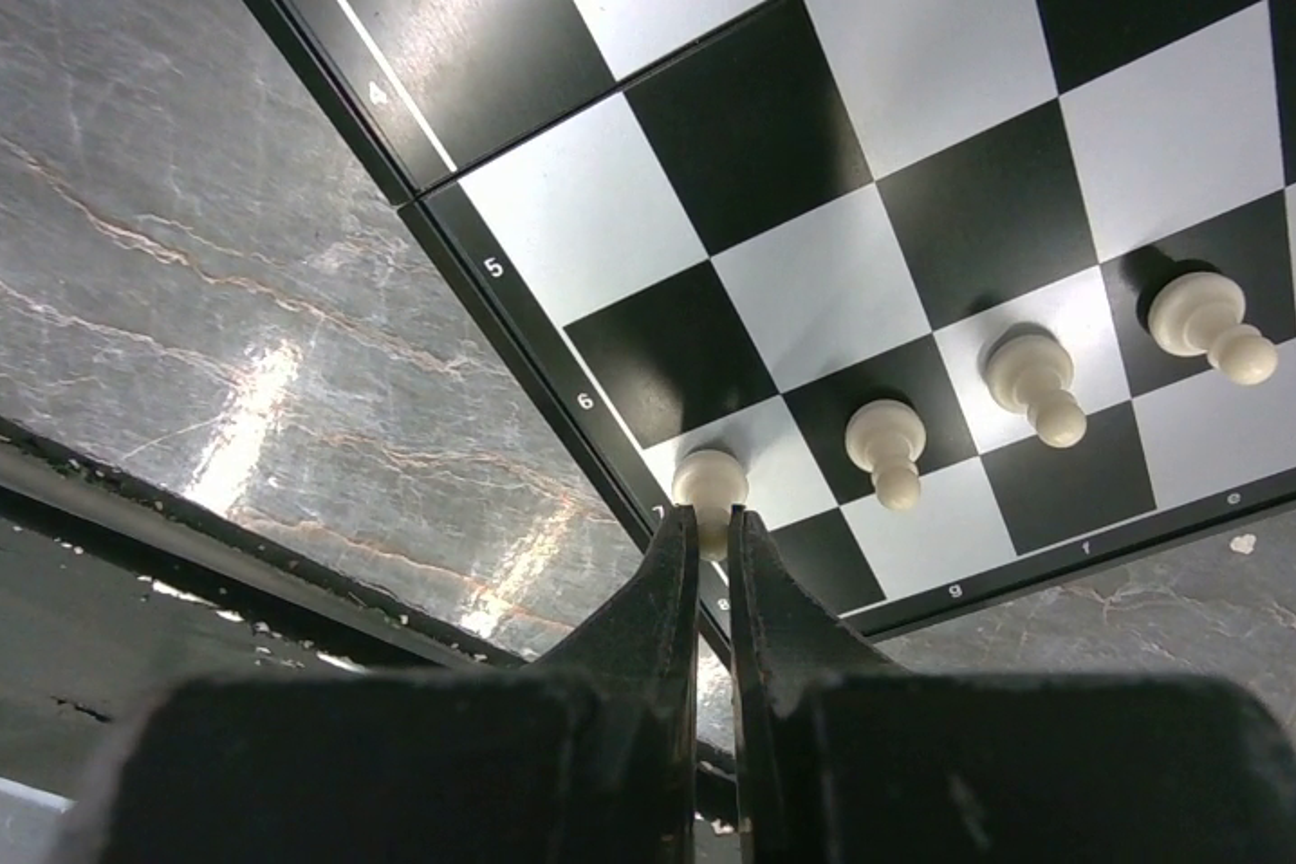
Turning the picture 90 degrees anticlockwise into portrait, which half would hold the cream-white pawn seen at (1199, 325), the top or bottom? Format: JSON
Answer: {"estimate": "top"}
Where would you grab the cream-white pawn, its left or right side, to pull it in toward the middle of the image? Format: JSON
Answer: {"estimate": "left"}
